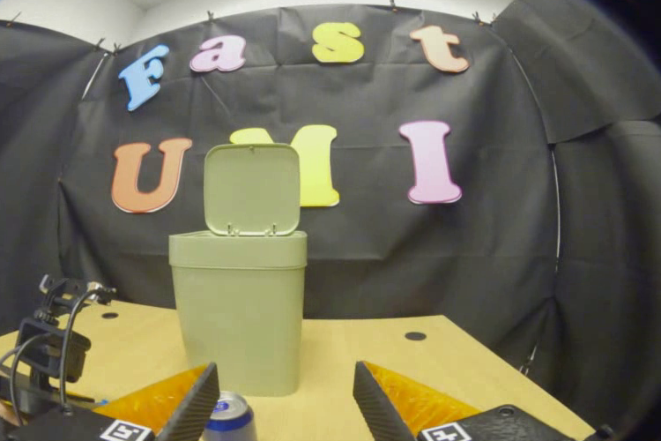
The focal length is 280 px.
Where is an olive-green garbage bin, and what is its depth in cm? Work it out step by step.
Position in the image: (239, 263)
Edges: (172, 269), (304, 269)
Span in pixels = 304 - 172 = 132 px
True span ≈ 18.5 cm
Depth = focal length * true span / span in pixels = 280 * 18.5 / 132 = 39.2 cm
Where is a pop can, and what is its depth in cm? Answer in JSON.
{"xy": [231, 428], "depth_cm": 21.3}
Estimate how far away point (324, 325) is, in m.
0.748
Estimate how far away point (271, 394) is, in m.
0.405
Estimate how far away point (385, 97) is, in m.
0.774
